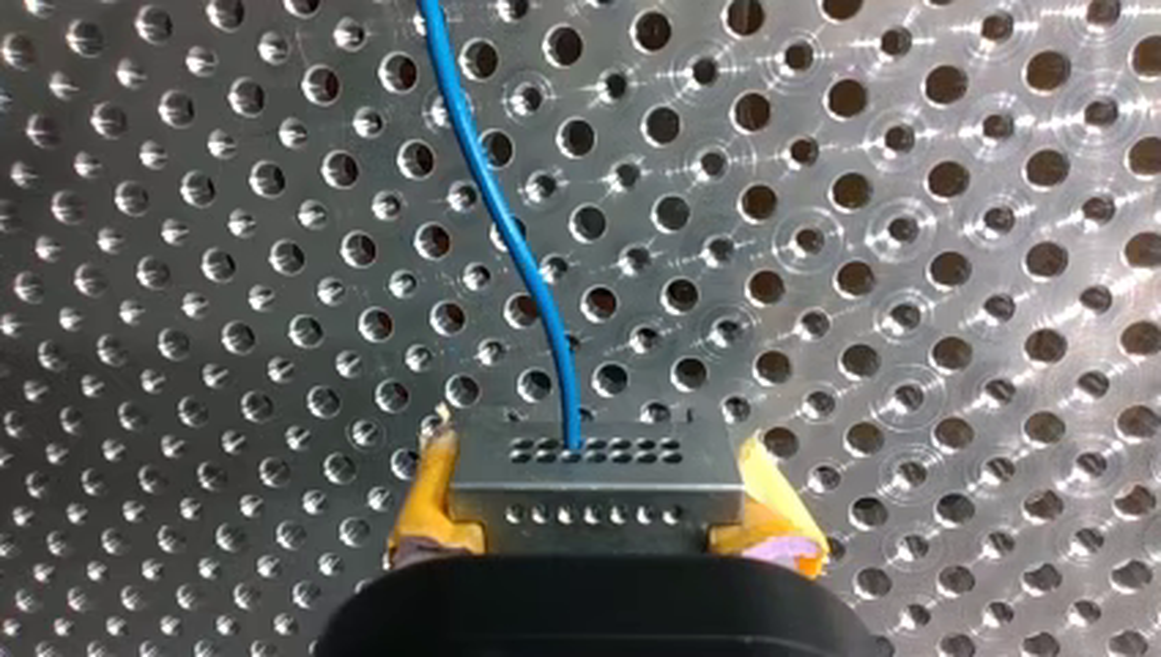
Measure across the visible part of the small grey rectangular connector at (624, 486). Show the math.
Actual size ≈ 4.3 cm
Edges: (453, 485), (743, 488)
Size in the image = √((743 − 453)² + (488 − 485)²) = 290 px
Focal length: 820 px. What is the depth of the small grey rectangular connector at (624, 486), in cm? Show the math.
Distance = focal length × actual size / size in the image = 820 × 4.3 / 290 = 12.2 cm
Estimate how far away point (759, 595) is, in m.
0.083
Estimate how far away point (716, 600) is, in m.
0.082
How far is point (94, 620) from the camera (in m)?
0.265
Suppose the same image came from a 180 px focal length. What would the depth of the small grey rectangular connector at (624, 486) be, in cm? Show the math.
Distance = focal length × actual size / size in the image = 180 × 4.3 / 290 = 2.7 cm
